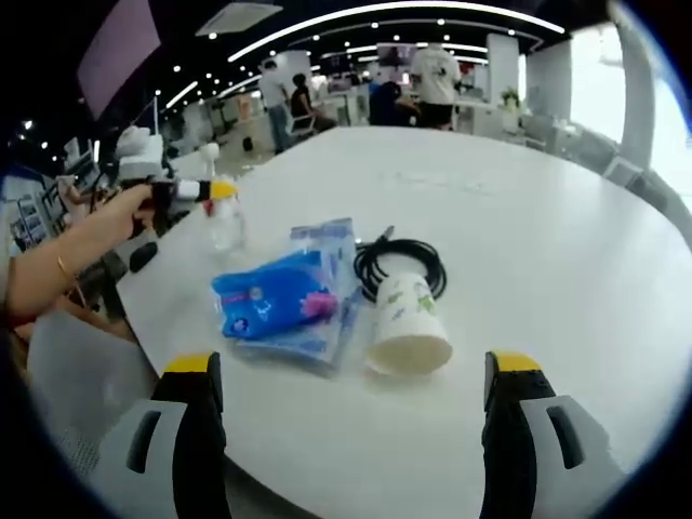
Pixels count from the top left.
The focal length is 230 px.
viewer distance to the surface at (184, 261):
36.4 cm
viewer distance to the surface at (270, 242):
36.5 cm
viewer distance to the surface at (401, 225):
35.7 cm
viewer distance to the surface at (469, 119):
218.6 cm
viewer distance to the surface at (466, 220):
35.0 cm
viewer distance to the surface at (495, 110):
195.7 cm
